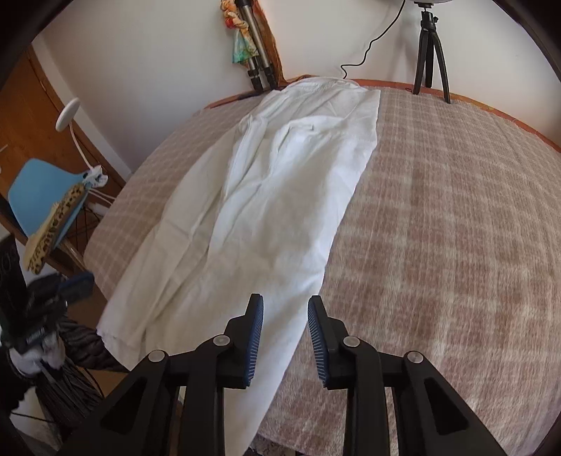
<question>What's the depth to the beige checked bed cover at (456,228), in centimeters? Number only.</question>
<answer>14.9</answer>
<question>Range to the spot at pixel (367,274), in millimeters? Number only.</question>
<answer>158</answer>
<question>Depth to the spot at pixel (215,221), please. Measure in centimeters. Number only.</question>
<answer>20.6</answer>
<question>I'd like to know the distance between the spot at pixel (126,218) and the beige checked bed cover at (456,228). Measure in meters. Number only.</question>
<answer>0.503</answer>
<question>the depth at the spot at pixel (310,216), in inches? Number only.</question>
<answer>7.1</answer>
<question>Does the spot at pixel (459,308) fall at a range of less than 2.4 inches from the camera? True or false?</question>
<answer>False</answer>
